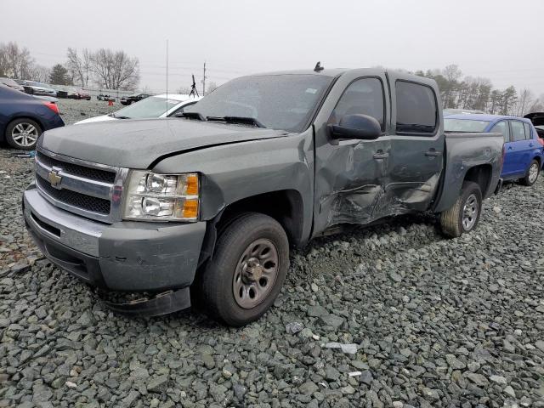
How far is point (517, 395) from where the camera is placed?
244 centimetres

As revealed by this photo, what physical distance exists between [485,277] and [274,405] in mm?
2945

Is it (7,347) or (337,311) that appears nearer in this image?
(7,347)

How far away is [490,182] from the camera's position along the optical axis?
5520 mm

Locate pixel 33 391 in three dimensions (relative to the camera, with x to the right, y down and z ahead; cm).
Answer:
(-129, 101, 219)

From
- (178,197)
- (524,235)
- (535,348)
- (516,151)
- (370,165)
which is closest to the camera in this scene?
(178,197)

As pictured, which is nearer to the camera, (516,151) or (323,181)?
(323,181)

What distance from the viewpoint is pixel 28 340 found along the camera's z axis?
2566mm

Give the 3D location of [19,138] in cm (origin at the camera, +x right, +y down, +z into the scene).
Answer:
(-517, -135, 827)

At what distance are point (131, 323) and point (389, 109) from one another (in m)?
2.93

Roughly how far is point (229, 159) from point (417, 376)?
1.81 m

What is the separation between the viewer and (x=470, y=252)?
4875 millimetres

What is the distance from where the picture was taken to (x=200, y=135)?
2645 mm

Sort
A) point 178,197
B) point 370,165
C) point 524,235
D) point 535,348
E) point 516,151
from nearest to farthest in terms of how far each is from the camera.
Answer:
point 178,197
point 535,348
point 370,165
point 524,235
point 516,151

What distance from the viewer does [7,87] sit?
8.43 metres

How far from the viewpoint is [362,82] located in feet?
12.1

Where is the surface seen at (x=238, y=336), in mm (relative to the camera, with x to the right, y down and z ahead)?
(-232, 915, 2797)

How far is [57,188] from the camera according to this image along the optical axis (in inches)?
105

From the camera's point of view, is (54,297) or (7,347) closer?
(7,347)

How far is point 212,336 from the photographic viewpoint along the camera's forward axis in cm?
277

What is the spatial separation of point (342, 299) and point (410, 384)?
3.32 feet

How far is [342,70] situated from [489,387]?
8.85 feet

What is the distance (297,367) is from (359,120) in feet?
5.98
